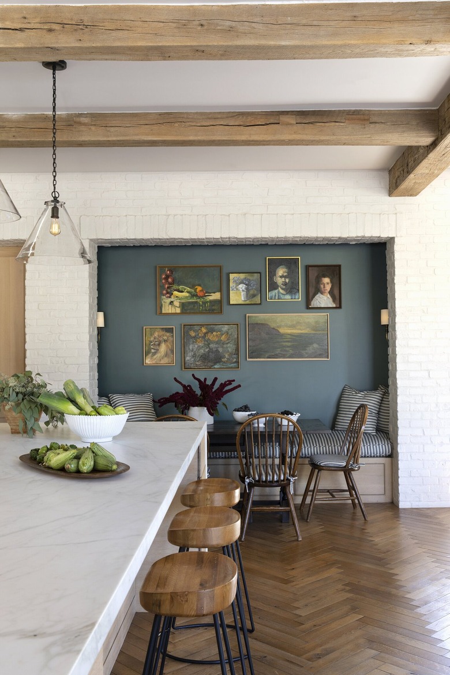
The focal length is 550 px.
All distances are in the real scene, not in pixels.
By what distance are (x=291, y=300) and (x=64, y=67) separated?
9.90 ft

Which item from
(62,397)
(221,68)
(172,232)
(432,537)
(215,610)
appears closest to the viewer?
(215,610)

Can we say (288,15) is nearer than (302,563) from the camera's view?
Yes

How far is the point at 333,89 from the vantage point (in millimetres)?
3346

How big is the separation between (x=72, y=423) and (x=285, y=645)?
4.52 feet

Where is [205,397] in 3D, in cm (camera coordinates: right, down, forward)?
(-17, 52, 479)

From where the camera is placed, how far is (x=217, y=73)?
10.1 feet

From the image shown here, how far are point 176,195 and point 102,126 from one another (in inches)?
47.6

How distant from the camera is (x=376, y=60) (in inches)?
116

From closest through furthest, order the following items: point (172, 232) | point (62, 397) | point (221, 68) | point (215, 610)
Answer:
1. point (215, 610)
2. point (62, 397)
3. point (221, 68)
4. point (172, 232)

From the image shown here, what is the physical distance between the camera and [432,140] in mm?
3680

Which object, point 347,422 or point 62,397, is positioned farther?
point 347,422

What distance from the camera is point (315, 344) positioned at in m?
5.32

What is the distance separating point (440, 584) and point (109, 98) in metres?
3.48

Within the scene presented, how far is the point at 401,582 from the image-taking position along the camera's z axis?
123 inches

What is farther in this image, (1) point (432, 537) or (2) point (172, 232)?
(2) point (172, 232)

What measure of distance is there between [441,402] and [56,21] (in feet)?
13.1

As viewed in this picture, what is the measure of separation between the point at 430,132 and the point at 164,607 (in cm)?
338

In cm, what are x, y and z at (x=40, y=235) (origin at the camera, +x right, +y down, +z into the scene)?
(-89, -49, 265)

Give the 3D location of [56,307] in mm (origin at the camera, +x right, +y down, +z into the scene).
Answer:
(-1460, -257, 4773)

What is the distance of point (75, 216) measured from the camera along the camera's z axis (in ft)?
15.8

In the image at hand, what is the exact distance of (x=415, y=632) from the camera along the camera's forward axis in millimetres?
2561

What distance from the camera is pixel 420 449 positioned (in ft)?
15.5
